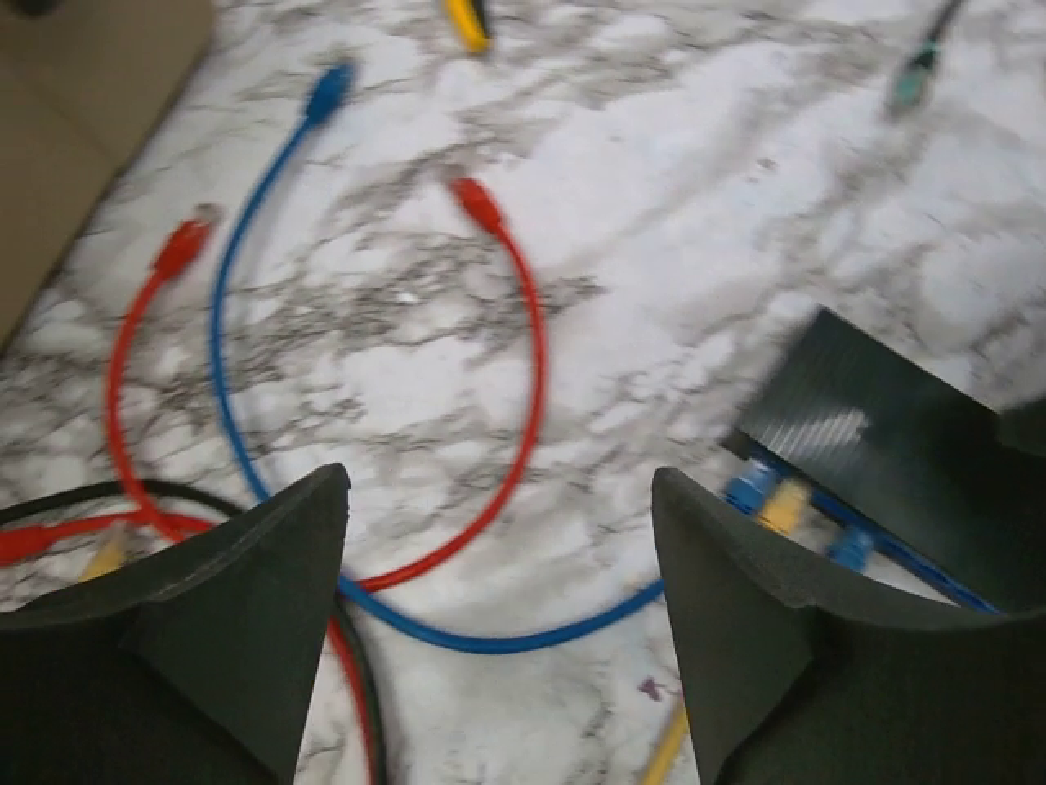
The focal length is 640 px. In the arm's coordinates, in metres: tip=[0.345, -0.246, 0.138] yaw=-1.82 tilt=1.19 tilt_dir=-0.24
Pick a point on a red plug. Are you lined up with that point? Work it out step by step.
Red plug: at (187, 241)
Going straight down, the gripper lands at: (519, 539)
Offset right in the image ~ -0.156 m
Offset up in the image ~ 0.137 m
Image right, in the arm's axes = (cos(yaw), sin(yaw)) = (cos(-1.82), sin(-1.82)) = (-0.247, -0.969)
Image up, in the arm's axes = (-sin(yaw), cos(yaw)) = (0.969, -0.247)
Move = offset right * image right + offset up * image up = -0.156 * (-0.247, -0.969) + 0.137 * (0.969, -0.247) = (0.171, 0.117) m
Goal = tip + move = (0.345, -0.246) + (0.171, 0.117) = (0.516, -0.129) m
Distance to move = sqrt(0.171**2 + 0.117**2) = 0.207 m
Lined up (within 0.02 m)? 0.207 >= 0.02, so no
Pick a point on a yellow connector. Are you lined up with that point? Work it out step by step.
Yellow connector: at (782, 514)
Going straight down, the gripper lands at: (519, 539)
Offset right in the image ~ 0.104 m
Offset up in the image ~ 0.007 m
Image right, in the arm's axes = (cos(yaw), sin(yaw)) = (cos(-1.82), sin(-1.82)) = (-0.247, -0.969)
Image up, in the arm's axes = (-sin(yaw), cos(yaw)) = (0.969, -0.247)
Move = offset right * image right + offset up * image up = 0.104 * (-0.247, -0.969) + 0.007 * (0.969, -0.247) = (-0.019, -0.103) m
Goal = tip + move = (0.345, -0.246) + (-0.019, -0.103) = (0.326, -0.349) m
Distance to move = sqrt((-0.019)**2 + (-0.103)**2) = 0.105 m
Lined up (within 0.02 m)? 0.105 >= 0.02, so no
